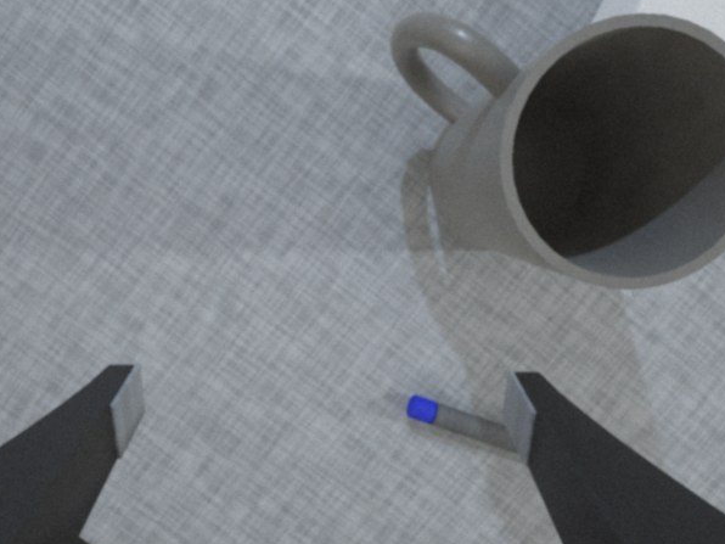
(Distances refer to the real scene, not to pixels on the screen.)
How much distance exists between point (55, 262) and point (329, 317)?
0.122 m

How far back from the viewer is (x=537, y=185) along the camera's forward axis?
0.810 ft

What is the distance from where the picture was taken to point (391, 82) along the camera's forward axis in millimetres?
242

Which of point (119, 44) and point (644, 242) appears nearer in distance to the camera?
point (644, 242)

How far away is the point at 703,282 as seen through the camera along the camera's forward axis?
0.260 m

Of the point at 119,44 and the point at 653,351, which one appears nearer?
the point at 119,44

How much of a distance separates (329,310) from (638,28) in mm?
157

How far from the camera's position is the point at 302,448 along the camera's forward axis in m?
0.261

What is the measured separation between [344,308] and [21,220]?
0.145m

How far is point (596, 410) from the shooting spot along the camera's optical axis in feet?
0.872

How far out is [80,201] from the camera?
24.2cm

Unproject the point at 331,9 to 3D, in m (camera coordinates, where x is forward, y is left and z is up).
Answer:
(0.237, 0.013, 0.109)

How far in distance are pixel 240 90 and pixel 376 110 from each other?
0.058 m

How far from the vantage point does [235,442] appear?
0.259 m

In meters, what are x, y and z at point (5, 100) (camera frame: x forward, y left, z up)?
(0.234, 0.151, 0.072)

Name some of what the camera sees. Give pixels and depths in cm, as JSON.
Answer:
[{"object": "pen", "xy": [460, 422], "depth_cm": 25.3}, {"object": "mug", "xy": [596, 145], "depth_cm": 23.1}]

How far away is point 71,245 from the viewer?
24.4 cm
